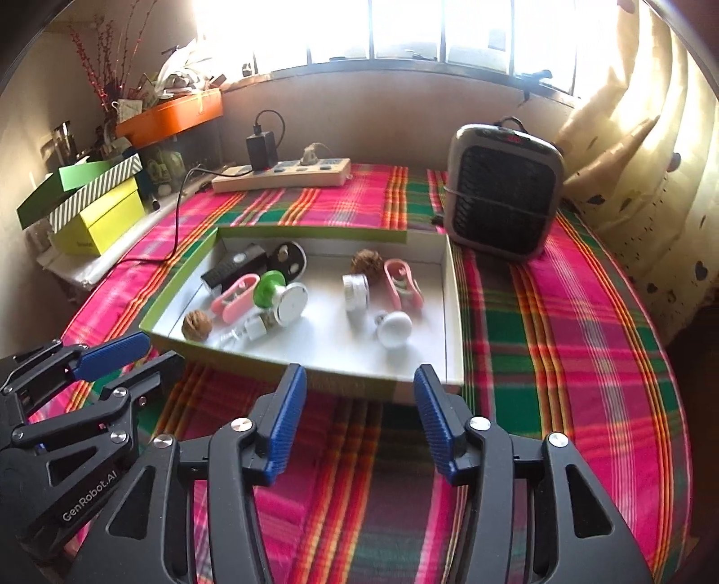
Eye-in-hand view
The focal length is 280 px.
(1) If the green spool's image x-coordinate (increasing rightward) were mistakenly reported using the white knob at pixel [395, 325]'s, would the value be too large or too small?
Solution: too large
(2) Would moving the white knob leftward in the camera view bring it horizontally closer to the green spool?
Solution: yes
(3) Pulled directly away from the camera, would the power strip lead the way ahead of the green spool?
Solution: yes
